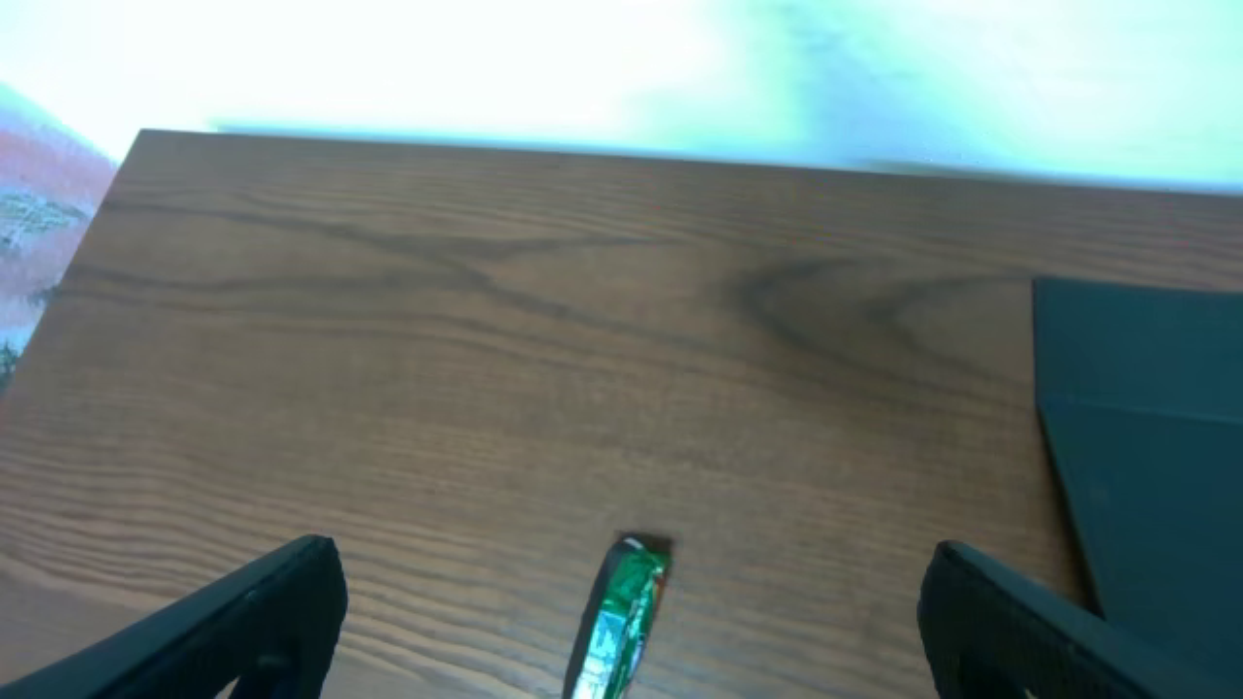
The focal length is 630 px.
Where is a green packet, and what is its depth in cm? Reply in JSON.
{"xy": [624, 602], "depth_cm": 32.2}
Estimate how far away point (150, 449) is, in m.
0.423
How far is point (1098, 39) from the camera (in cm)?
33.0
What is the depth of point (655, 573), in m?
0.330
